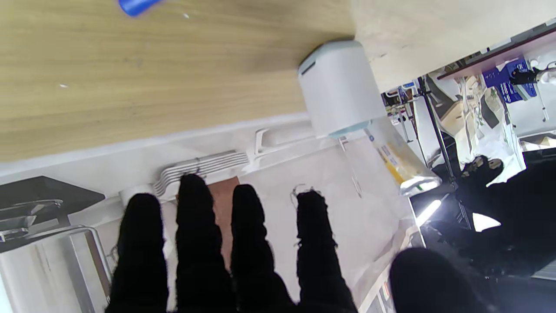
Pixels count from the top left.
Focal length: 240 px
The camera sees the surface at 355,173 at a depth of 97.3 centimetres.
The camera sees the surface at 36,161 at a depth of 39.0 centimetres.
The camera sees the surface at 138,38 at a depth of 19.4 centimetres.
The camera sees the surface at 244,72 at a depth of 32.8 centimetres.
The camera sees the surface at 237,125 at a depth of 64.6 centimetres.
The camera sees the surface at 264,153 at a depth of 67.6 centimetres.
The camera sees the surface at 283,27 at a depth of 24.0 centimetres.
